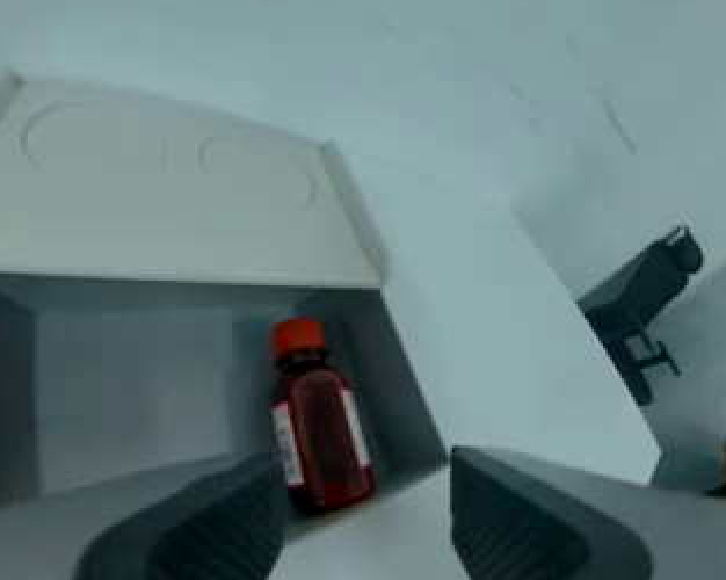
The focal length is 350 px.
Is the bottle at x=318, y=428 further back in the scene than point x=599, y=421? Return a boolean.
False
The bottle at x=318, y=428 to point x=599, y=421, how far (cm)?
They're about 41.7 cm apart.
How much farther from the camera is point x=314, y=383 than point x=114, y=279 (cm)?
Looks like 5.1 cm.
Which is farther out, point x=265, y=386 or point x=202, y=19?
The farther one is point x=202, y=19.
Is point x=634, y=363 farther from the camera than point x=481, y=486? Return a boolean.
True
